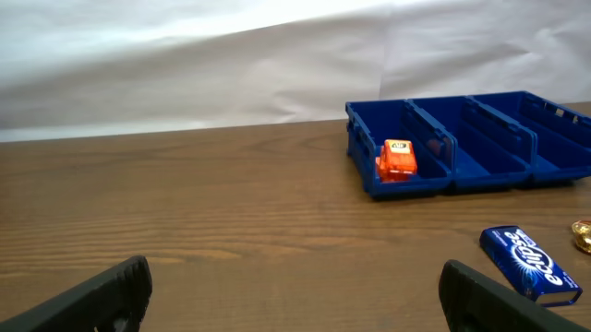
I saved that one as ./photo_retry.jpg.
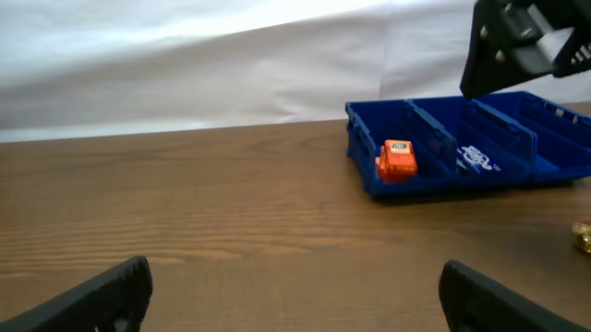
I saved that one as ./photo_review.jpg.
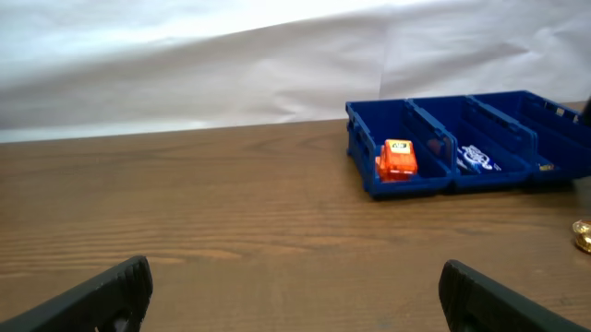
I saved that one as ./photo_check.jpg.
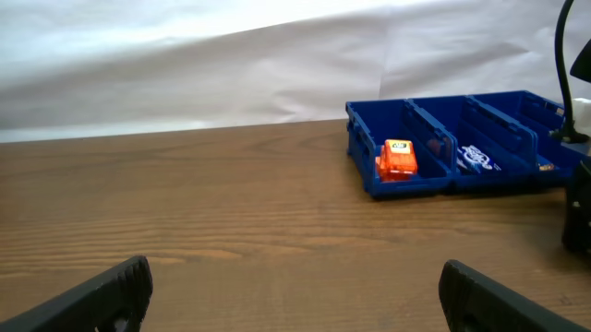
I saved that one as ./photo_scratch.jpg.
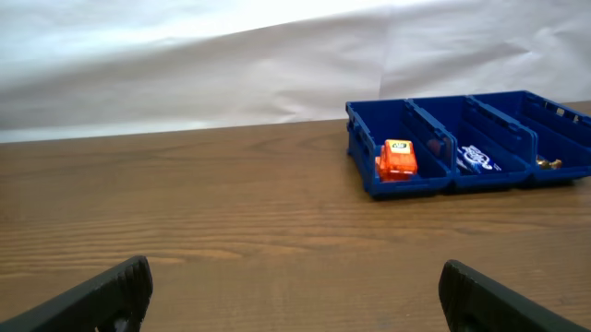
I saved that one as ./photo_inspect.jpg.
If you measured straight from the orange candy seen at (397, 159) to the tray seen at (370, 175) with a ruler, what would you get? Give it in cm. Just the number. 4.8
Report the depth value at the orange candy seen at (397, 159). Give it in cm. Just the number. 39.6
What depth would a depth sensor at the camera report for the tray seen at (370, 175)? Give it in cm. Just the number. 38.1
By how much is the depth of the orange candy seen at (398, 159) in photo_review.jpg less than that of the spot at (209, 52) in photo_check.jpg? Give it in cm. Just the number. 15.2
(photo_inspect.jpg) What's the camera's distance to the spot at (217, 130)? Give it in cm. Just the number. 61.5
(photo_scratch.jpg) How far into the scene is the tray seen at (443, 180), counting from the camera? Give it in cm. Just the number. 36.6
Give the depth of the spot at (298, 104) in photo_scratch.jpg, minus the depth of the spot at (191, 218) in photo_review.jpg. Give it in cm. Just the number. 22.2
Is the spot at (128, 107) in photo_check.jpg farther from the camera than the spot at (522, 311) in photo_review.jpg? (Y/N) Y
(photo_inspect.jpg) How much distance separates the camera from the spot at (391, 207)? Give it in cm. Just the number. 38.0
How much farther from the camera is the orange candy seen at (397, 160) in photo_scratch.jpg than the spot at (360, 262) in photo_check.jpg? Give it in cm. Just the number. 8.6
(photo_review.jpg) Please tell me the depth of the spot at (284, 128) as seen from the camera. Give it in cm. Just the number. 60.6
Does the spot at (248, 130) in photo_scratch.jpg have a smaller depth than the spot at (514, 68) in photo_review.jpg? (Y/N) N
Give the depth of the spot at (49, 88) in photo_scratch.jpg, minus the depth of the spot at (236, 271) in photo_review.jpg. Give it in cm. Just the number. 26.4
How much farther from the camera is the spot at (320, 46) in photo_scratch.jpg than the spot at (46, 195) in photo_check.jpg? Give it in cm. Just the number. 10.0
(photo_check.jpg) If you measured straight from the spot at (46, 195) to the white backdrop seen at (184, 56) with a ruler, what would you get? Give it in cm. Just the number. 32.1
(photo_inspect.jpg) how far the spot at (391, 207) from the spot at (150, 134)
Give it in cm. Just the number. 49.2
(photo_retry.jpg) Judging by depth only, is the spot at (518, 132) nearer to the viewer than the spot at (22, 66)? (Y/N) Y
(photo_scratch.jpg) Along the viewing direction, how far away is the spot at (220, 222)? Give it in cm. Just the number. 37.4
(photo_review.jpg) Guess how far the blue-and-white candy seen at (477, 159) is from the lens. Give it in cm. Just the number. 42.1
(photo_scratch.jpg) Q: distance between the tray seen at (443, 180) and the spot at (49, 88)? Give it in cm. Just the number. 70.4
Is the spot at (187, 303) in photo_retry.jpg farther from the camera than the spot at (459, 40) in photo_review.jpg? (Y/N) N
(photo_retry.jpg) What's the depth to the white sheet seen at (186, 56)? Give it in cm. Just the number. 55.0
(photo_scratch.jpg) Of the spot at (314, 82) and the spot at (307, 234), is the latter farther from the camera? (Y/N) N
